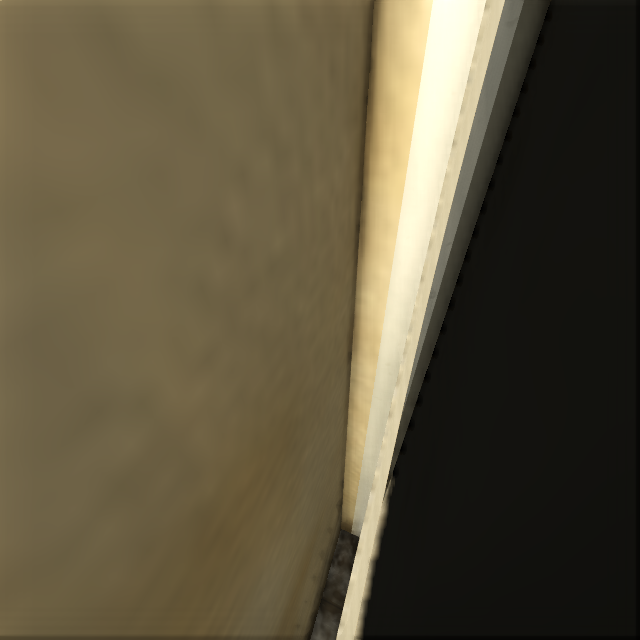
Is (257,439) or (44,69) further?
(257,439)

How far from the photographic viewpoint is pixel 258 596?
0.352 metres

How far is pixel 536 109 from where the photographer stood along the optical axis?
8.05 inches

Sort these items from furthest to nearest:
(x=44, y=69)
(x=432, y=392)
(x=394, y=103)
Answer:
1. (x=432, y=392)
2. (x=394, y=103)
3. (x=44, y=69)

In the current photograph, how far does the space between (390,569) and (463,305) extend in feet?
1.267

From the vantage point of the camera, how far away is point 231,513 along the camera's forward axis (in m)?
0.230

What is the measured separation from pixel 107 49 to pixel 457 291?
0.395 m

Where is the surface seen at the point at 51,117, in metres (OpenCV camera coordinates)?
(-0.070, -0.053, 0.076)

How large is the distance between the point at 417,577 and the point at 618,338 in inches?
10.20

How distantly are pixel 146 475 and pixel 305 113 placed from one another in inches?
9.33

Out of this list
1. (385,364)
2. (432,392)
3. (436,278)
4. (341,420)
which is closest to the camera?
(432,392)

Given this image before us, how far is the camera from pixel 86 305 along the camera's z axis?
0.094 m

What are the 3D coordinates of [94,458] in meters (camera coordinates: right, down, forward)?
(-0.085, 0.052, 0.108)

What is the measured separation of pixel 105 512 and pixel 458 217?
0.420 metres

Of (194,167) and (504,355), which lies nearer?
(194,167)

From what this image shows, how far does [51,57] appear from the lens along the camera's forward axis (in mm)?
73

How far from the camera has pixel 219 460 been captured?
0.637 feet

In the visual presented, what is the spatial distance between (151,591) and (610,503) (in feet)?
0.693

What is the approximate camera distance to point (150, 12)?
0.303 ft

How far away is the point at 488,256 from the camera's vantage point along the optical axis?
249mm

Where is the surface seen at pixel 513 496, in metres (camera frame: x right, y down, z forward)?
(0.073, 0.067, 0.109)

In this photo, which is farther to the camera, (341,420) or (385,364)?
(341,420)

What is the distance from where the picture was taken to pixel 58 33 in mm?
73
